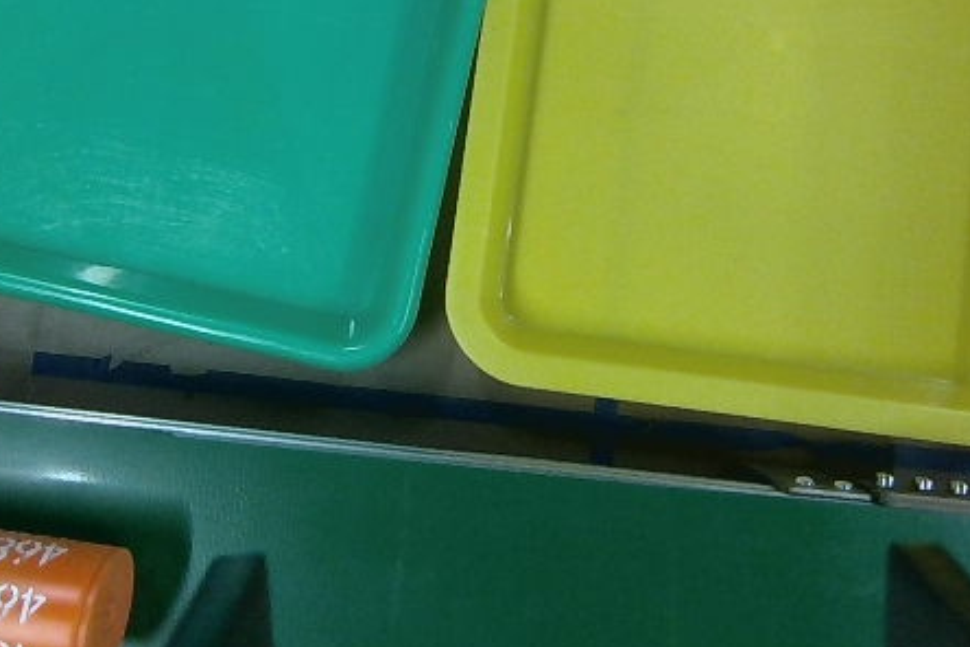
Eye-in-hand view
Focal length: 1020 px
- the shallow yellow plastic tray near [781, 134] horizontal side vs hand: Right.
- the shallow yellow plastic tray near [781, 134] depth along approach from the gripper tips: 29.9 cm.
- Aim at the shallow yellow plastic tray near [781, 134] image vertical direction: Up.
